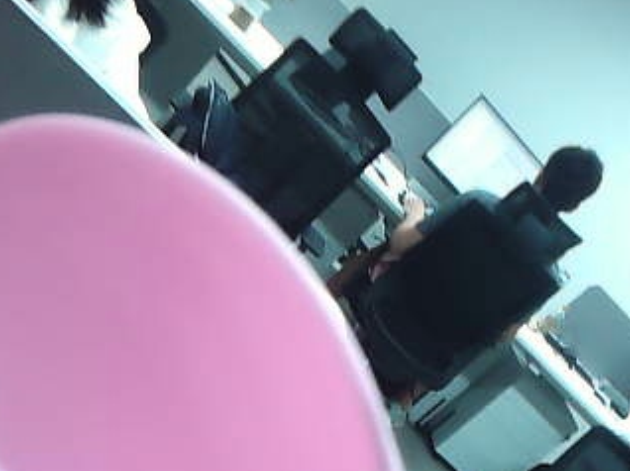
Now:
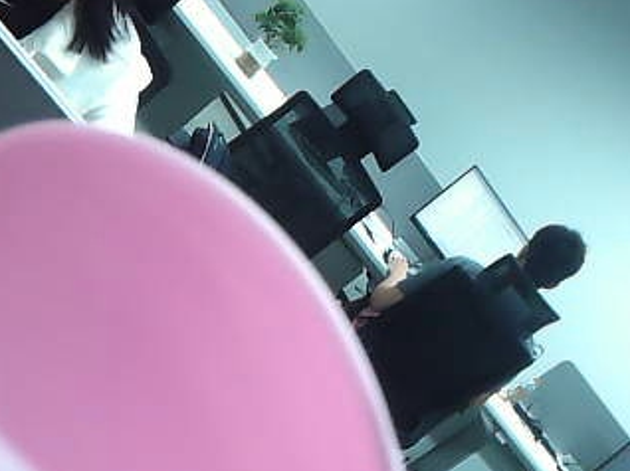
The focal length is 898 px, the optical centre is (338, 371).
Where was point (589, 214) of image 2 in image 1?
[602, 131]
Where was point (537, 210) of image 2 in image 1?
[550, 132]
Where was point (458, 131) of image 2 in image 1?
[462, 64]
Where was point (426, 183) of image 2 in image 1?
[434, 118]
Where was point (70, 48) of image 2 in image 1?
[67, 17]
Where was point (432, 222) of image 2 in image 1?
[444, 158]
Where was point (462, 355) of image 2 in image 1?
[487, 288]
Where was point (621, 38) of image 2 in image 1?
out of view
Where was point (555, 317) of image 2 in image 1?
[578, 240]
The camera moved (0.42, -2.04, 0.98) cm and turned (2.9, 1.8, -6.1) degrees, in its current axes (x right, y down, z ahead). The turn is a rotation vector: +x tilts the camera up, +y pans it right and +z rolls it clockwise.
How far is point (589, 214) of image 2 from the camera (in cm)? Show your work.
Same point in image 1: (602, 131)
Lens distortion: small
Without the rotation = (602, 131) rotated by (-2.9, -1.8, 6.1) degrees = (590, 208)
Disparity in y = 208 − 214 = -6 px, too small to triangulate
Estimated depth ≈ 427.5 cm
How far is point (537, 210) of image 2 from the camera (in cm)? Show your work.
Same point in image 1: (550, 132)
Lens distortion: small
Without the rotation = (550, 132) rotated by (-2.9, -1.8, 6.1) degrees = (540, 203)
Disparity in y = 203 − 210 = -7 px, too small to triangulate
Estimated depth ≈ 426.1 cm
